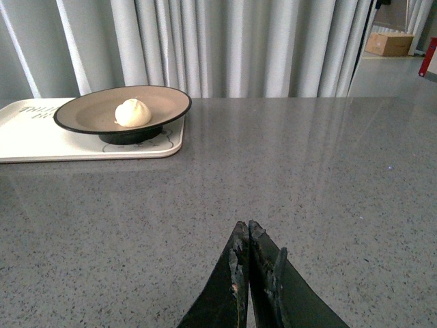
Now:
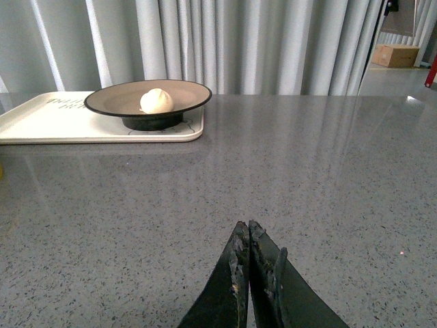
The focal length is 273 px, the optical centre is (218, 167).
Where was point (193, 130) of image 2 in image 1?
[172, 144]
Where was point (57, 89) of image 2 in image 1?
[32, 95]
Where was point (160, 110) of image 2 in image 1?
[136, 122]
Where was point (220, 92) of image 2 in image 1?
[204, 96]
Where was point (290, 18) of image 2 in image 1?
[276, 17]
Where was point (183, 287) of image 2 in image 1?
out of view
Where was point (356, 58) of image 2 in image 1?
[346, 58]
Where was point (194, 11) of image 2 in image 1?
[174, 11]
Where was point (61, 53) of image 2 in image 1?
[34, 58]
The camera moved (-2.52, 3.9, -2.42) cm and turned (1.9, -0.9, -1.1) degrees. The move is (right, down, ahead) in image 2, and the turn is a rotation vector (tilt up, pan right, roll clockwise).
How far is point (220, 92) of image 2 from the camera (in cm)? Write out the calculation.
In image 1: (204, 96)
Lens distortion: small
Without the rotation = (204, 96) rotated by (-1.9, 0.9, 1.1) degrees = (210, 105)
Disparity in y = 105 - 92 = 13 px
Pixels from centre = 105 - 167 = -62 px
Depth = (focal length × move down - pixels from centre × move ahead) / disparity = (273 × 3.9 - (-62) × (-2.42)) / 13 = (1064.7 - 150.04) / 13 = 914.66 / 13 = 70.4 cm
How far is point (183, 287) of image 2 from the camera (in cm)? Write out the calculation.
In image 1: out of view, so can't triangulate
Estimated depth ≈ 21.2 cm
